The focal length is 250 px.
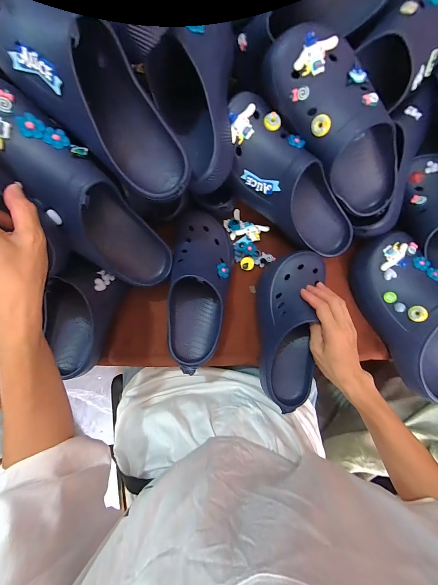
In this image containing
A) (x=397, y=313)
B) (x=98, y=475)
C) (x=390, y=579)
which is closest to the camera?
(x=390, y=579)

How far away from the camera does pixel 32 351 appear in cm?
24.3

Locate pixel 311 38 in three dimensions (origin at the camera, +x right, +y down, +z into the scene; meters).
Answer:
(0.116, -0.317, 0.318)

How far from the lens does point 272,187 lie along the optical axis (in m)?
0.390

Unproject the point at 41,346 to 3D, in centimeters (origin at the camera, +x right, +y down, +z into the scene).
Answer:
(-18.0, 5.5, 25.8)

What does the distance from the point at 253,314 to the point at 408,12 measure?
0.476 m

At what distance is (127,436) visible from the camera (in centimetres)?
49.3

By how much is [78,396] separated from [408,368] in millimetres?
1125

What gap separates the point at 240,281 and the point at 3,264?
13.59 inches

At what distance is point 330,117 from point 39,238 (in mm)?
380

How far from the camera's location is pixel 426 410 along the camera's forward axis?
64.2 centimetres

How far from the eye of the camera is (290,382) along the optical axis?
0.426 metres

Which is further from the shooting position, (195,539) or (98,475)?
(98,475)

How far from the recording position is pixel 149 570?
0.186 meters

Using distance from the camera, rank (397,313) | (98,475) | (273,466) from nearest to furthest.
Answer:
(98,475) < (273,466) < (397,313)

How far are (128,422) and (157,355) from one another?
0.597 feet

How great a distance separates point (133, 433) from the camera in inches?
18.99

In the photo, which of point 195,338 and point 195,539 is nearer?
point 195,539

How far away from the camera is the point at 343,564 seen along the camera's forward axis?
18.0 cm

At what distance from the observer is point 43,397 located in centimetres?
27.2

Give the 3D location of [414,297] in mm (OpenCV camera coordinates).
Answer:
(319, 8, 415)

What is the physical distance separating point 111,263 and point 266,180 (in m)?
0.265
